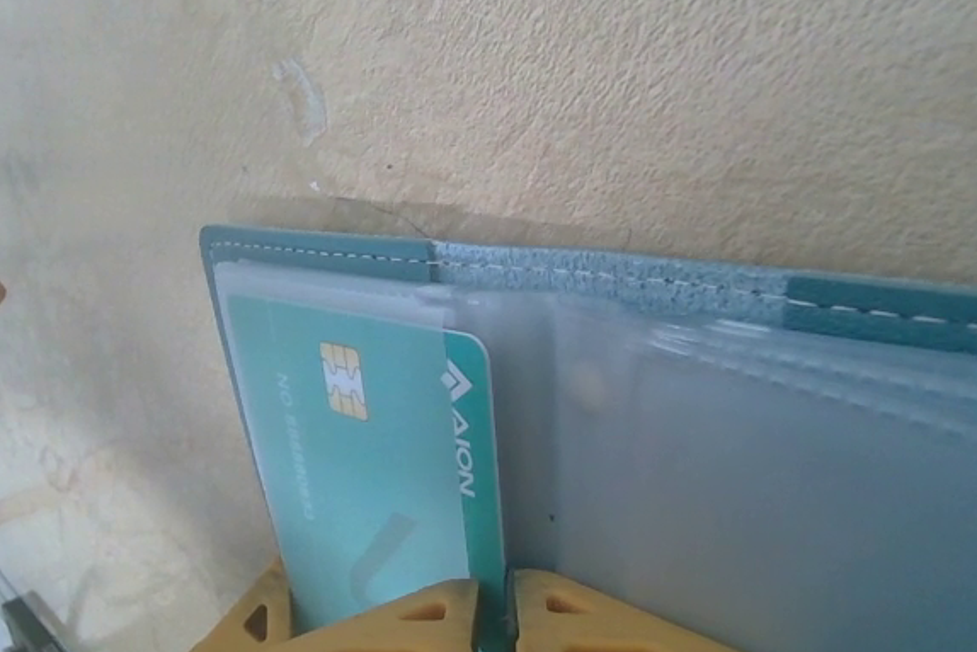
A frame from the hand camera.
**Going by the image alone, is the credit card seen at (380, 445) on the right or the left of the card holder seen at (634, 285)?**
left

**If you start at the card holder seen at (634, 285) and move toward the credit card seen at (380, 445) in the picture, do you go down or up?**
down

